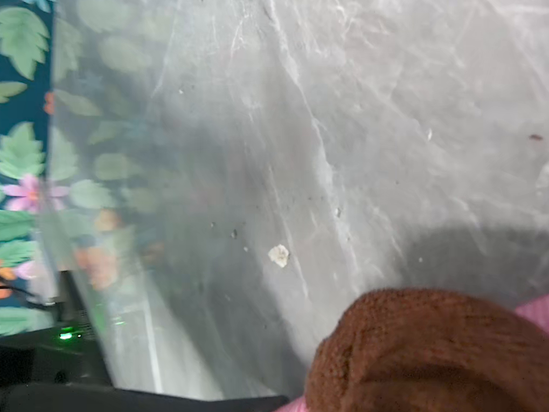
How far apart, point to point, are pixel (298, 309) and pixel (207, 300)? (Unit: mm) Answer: Around 68 mm
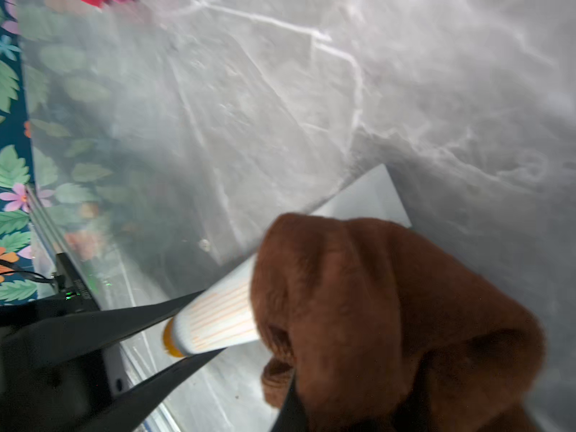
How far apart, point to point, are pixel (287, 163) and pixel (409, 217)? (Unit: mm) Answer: Around 62 mm
